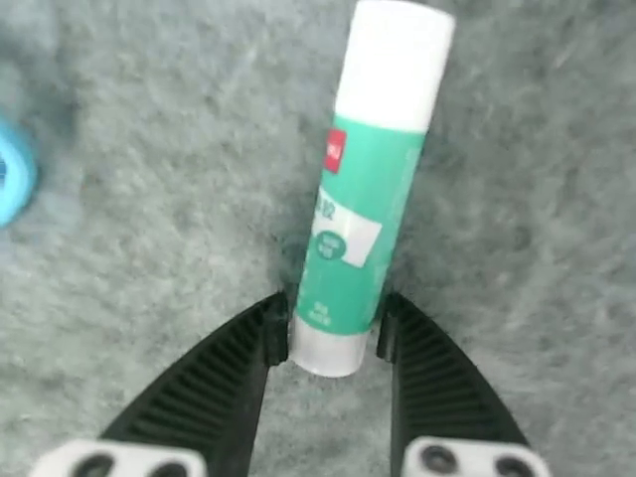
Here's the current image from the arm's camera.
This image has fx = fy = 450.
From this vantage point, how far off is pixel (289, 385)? about 13.4cm
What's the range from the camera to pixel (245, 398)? about 9.4cm
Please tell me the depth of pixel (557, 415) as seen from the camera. about 13.6cm
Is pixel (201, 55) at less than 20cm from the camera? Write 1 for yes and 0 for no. 1
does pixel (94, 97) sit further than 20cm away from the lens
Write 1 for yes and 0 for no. 0
